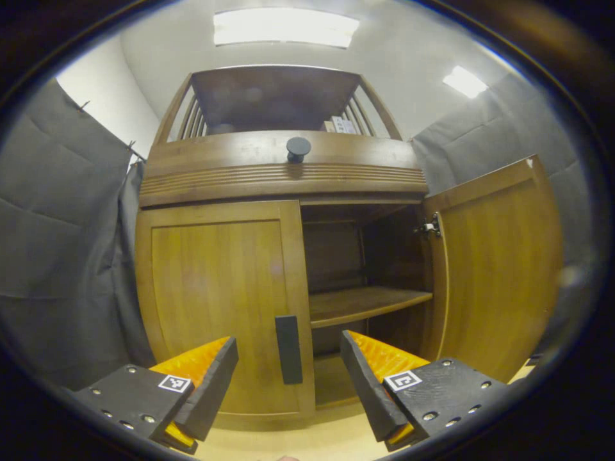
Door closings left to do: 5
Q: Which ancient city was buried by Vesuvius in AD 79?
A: Pompeii was buried when Vesuvius erupted in AD 79.
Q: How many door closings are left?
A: There are 5 door closings left.
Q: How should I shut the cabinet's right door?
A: Push it gently by its outer edge and swing it on its hinges, keeping clear of the gap.
Q: which is deeper pixel (283, 291) or the shoe cabinet near (282, 169)
A: the shoe cabinet near (282, 169)
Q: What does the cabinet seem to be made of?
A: It seems to be made of wood.
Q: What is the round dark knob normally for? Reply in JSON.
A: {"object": "round dark knob", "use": "gripping to pull a drawer open"}
Q: Pixel (426, 122) vs pixel (219, 283): how much deeper into the scene is the first in inches?
A: 35.6 in
